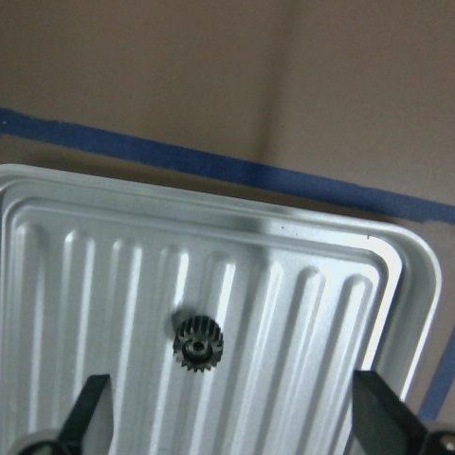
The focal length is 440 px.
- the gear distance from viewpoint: 19 centimeters.
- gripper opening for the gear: 2 centimeters.
